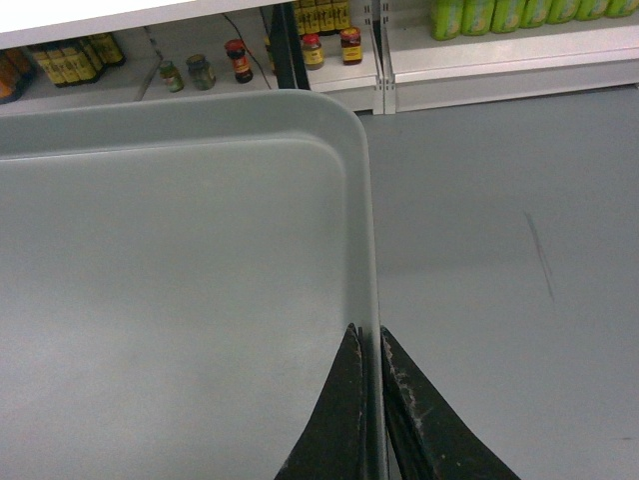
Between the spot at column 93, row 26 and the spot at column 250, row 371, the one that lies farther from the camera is the spot at column 93, row 26.
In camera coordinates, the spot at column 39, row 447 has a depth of 10.0 cm.
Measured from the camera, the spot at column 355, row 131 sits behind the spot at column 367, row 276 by 2.3 cm.
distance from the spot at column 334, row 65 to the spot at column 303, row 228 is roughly 145.6 cm
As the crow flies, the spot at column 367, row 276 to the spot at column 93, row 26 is 70.4 cm.
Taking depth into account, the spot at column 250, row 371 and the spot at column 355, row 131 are 7.9 cm apart.
